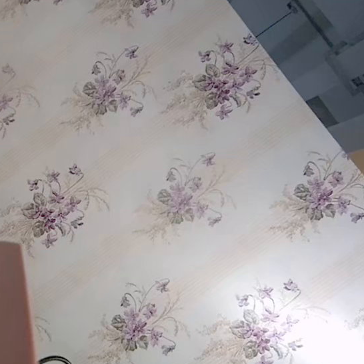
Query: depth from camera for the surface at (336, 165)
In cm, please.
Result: The surface at (336, 165) sits about 88.8 cm away.
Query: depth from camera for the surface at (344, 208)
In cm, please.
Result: The surface at (344, 208) sits about 88.4 cm away.
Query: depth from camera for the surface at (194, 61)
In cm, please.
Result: The surface at (194, 61) sits about 85.0 cm away.
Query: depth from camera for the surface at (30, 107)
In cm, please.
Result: The surface at (30, 107) sits about 77.3 cm away.
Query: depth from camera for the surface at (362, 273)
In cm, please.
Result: The surface at (362, 273) sits about 87.8 cm away.
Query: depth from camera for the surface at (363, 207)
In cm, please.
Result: The surface at (363, 207) sits about 88.9 cm away.
